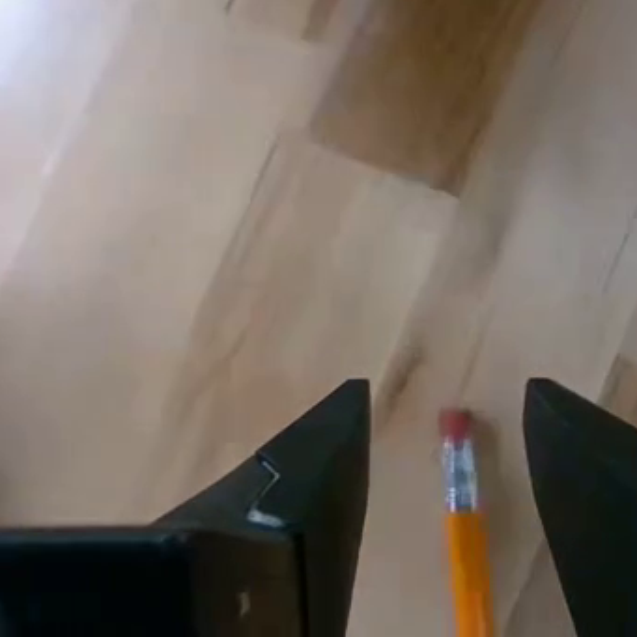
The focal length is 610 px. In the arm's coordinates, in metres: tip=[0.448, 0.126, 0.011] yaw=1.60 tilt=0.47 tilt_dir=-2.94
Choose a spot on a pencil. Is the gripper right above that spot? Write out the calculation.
Pencil: pixel (467, 553)
Spot straight below the gripper: (459, 406)
Gap right in the picture ~ 0.001 m
Gap up in the picture ~ -0.029 m
Picture right, in the arm's axes = (cos(yaw), sin(yaw)) = (cos(1.60), sin(1.60)) = (-0.029, 1.000)
Picture up, in the arm's axes = (-sin(yaw), cos(yaw)) = (-1.000, -0.029)
Move = gap right * picture right + gap up * picture up = 0.001 * (-0.029, 1.000) + (-0.029) * (-1.000, -0.029) = (0.029, 0.002) m
Target = tip + move = (0.448, 0.126) + (0.029, 0.002) = (0.477, 0.128) m
Distance to move = sqrt(0.029**2 + 0.002**2) = 0.029 m
Lined up (within 0.02 m)? 0.029 >= 0.02, so no
